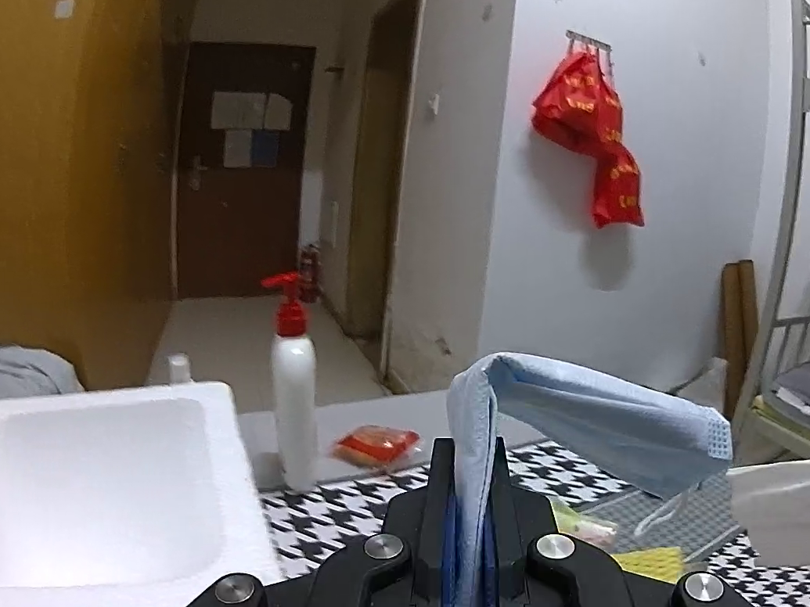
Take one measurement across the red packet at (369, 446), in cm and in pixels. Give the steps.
Physical size ≈ 8.0 cm
Opposite edges: (335, 442), (411, 452)
Apparent size = sqrt((411 - 335)^2 + (452 - 442)^2) = 77 px
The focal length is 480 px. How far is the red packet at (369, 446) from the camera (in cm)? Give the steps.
Distance from the camera = focal length * physical size / apparent size = 480 * 8.0 / 77 = 49.9 cm
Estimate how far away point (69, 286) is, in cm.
102.1
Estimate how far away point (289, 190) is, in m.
3.568
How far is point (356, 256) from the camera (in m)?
2.877
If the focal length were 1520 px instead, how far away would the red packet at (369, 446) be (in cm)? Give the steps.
Distance from the camera = focal length * physical size / apparent size = 1520 * 8.0 / 77 = 157.9 cm
